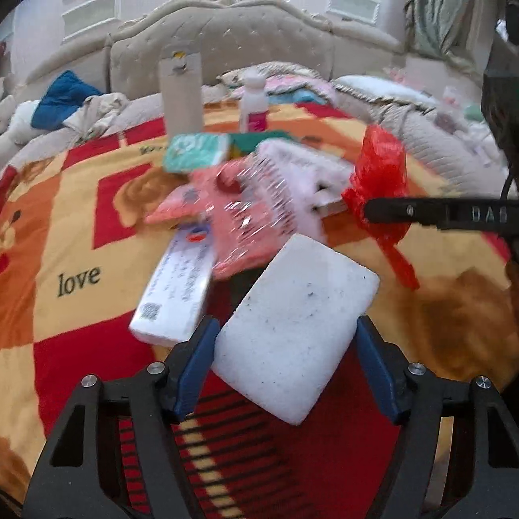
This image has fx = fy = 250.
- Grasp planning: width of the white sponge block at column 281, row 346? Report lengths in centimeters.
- Approximately 5.4 centimeters
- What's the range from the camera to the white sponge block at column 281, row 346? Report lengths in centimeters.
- Approximately 10.6 centimeters
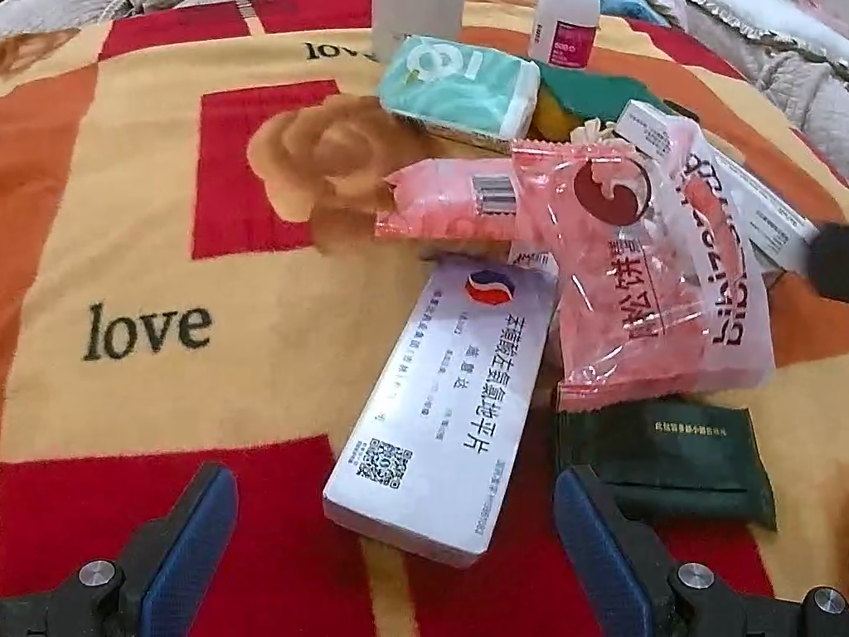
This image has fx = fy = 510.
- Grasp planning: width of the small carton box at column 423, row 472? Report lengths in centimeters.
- Approximately 4.5 centimeters
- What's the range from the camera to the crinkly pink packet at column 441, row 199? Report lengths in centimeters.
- Approximately 16.7 centimeters
